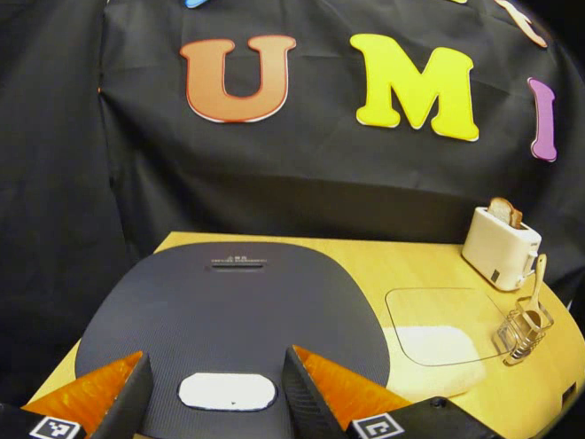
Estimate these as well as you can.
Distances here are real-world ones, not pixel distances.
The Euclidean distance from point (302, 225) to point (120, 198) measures 556 mm.
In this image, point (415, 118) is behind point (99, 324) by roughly 460 mm.
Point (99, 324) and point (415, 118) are 725 mm apart.
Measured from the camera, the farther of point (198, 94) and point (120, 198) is point (120, 198).
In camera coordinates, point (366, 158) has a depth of 654 mm.
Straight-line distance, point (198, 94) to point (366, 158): 457 mm.
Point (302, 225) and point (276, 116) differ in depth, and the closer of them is point (276, 116).
